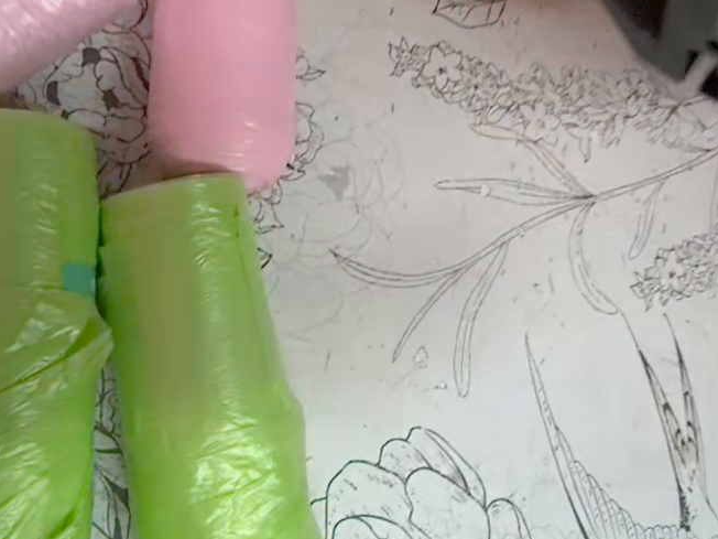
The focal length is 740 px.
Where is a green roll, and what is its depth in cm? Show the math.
Location: (211, 417)
Edge pixels: (121, 431), (298, 406)
Size in pixels = sqrt((298 - 121)^2 + (431 - 406)^2) = 179 px
Physical size ≈ 5.3 cm
Depth = focal length * physical size / size in pixels = 740 * 5.3 / 179 = 21.9 cm
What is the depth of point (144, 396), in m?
0.224
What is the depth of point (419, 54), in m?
0.334
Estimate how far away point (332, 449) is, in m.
0.282
